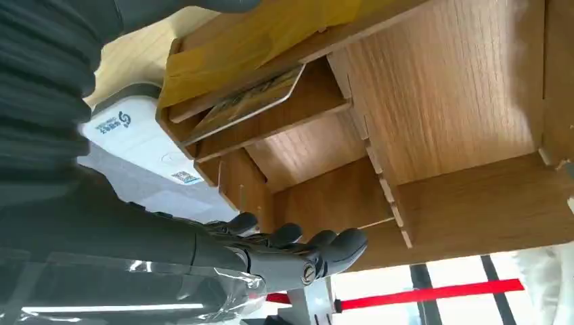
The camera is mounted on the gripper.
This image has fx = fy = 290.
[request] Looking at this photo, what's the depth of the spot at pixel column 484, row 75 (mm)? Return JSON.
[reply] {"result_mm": 170}
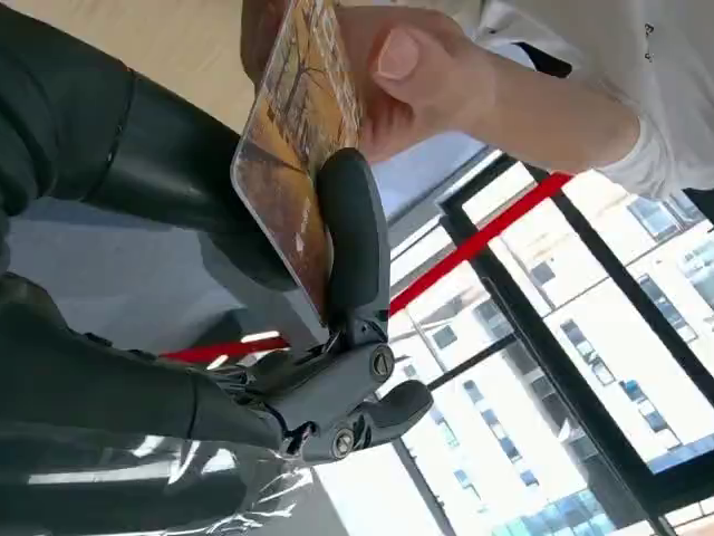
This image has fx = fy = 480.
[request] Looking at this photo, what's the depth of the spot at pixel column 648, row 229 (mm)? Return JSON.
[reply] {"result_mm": 2776}
